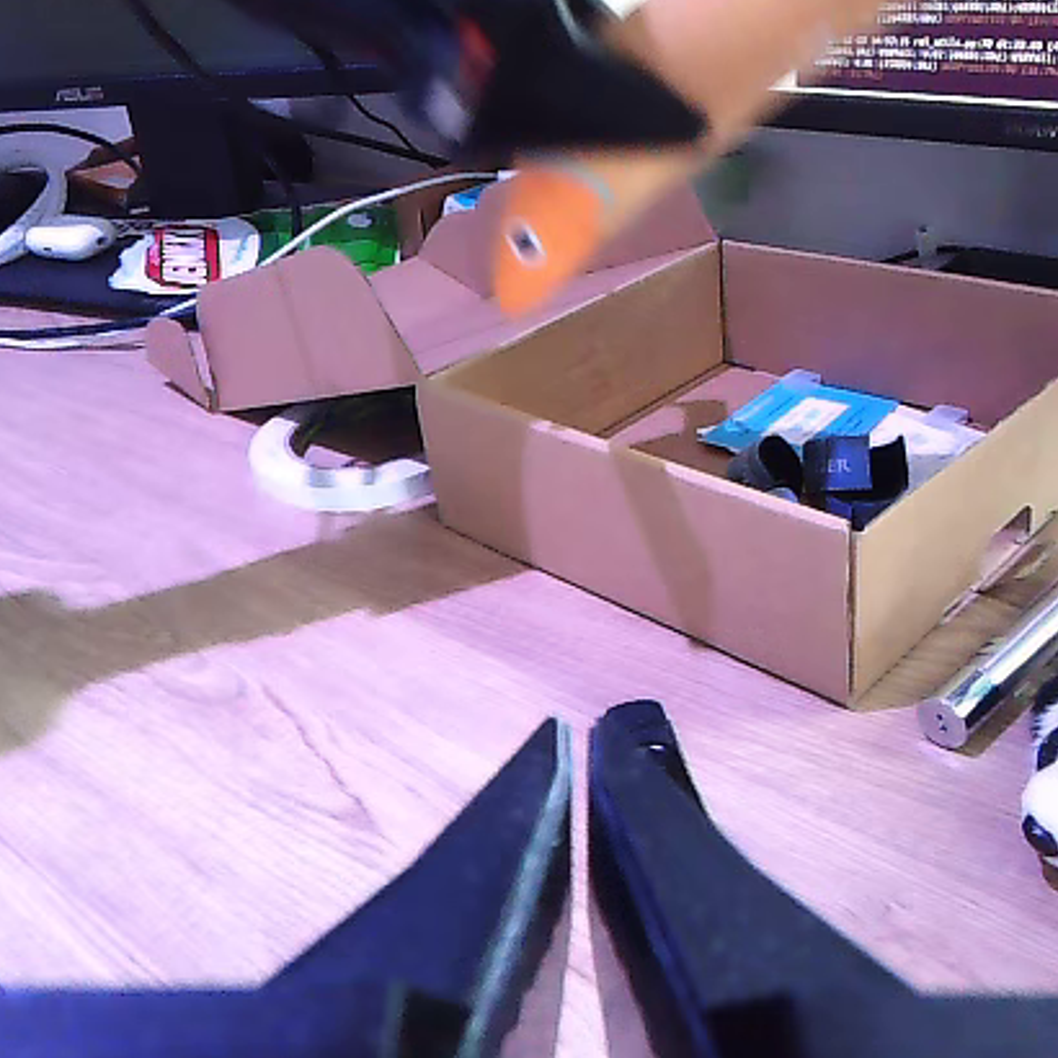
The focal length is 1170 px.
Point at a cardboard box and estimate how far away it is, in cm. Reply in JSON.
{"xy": [630, 470], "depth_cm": 40.3}
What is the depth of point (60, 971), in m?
0.32
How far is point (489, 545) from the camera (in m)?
0.49
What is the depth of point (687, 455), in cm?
53.8
